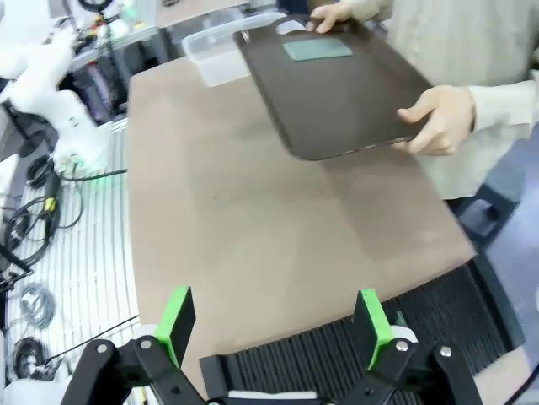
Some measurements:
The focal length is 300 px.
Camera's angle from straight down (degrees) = 34
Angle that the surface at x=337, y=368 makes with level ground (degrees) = 0
